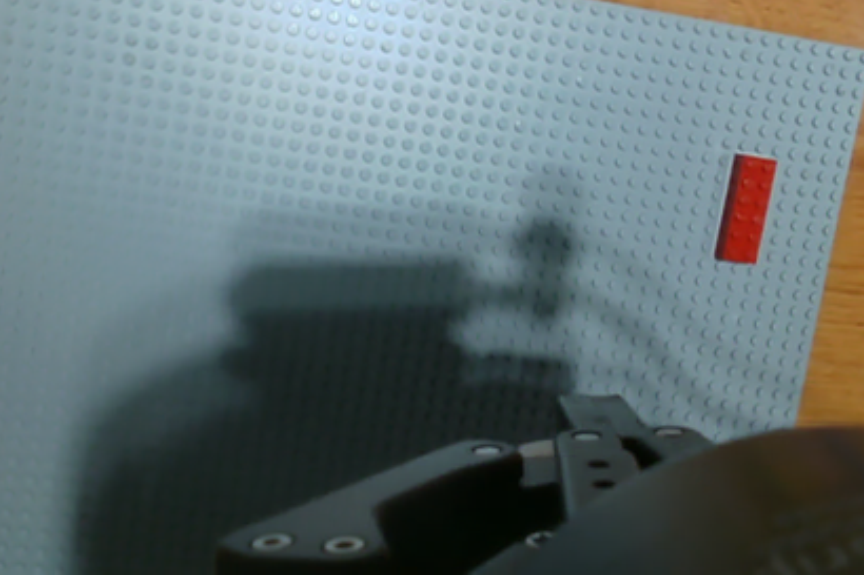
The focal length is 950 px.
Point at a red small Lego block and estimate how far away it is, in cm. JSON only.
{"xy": [751, 171], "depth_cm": 42.7}
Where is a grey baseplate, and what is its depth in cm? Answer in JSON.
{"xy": [344, 186], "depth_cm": 41.2}
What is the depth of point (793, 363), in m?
0.448
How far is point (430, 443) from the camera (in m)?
0.428
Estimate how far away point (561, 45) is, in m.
0.418
